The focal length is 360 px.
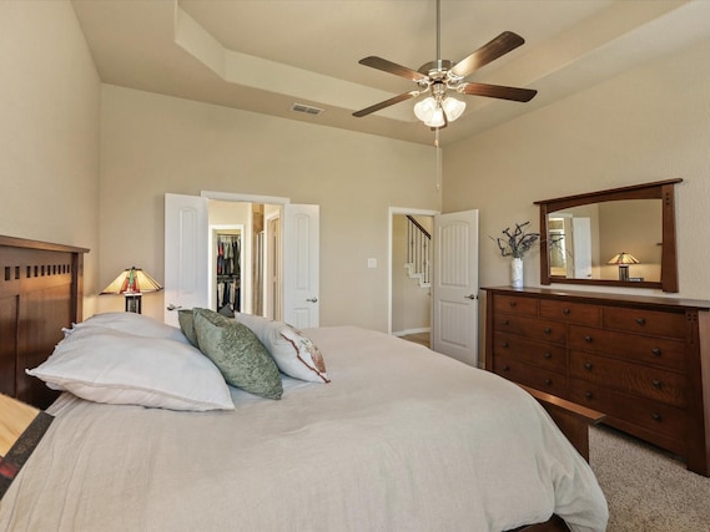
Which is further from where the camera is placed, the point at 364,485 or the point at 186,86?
the point at 186,86

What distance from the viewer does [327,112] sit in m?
3.92

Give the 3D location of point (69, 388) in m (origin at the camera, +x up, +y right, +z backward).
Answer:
(-0.37, -0.87, -1.11)

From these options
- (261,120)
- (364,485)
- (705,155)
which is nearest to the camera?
(364,485)

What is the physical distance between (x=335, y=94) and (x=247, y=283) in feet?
12.2

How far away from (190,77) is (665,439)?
177 inches

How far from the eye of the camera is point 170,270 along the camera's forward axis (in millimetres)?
3374

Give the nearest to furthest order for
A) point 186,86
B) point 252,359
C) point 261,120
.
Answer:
point 252,359
point 186,86
point 261,120

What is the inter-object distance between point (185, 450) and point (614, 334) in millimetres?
2915

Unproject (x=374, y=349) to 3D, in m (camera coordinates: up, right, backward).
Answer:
(-0.49, 0.12, -2.14)

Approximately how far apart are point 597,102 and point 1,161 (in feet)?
13.4

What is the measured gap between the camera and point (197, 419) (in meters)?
1.20

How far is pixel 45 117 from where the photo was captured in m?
1.73

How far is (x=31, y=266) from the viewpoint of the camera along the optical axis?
1.39 m

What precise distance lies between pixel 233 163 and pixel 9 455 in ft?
12.5

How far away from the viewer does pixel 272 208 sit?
4784 mm

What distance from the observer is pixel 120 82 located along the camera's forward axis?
3249 millimetres

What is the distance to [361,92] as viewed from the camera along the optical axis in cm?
386

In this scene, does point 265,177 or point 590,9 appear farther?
point 265,177

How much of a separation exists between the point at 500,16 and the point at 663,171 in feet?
5.71

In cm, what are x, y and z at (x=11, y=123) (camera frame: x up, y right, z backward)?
(53, -128, -136)

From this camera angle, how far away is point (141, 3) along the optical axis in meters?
2.26

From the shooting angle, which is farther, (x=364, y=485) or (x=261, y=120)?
(x=261, y=120)
